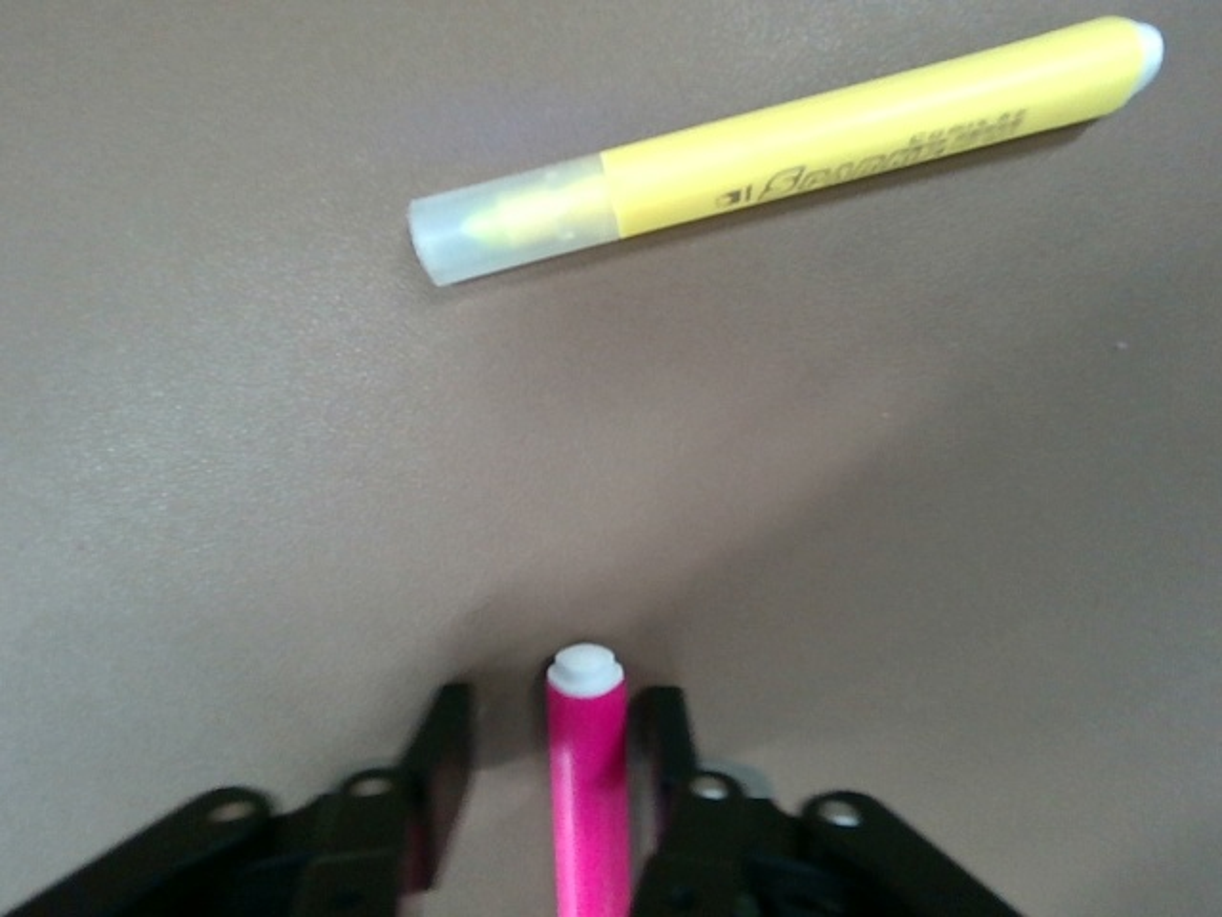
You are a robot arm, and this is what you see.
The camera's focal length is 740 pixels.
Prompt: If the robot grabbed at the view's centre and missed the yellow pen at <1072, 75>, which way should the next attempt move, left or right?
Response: Right.

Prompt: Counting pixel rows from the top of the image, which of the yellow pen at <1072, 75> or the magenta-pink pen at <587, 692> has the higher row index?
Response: The magenta-pink pen.

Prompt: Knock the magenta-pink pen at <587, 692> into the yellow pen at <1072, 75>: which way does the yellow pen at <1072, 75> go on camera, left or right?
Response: Right.

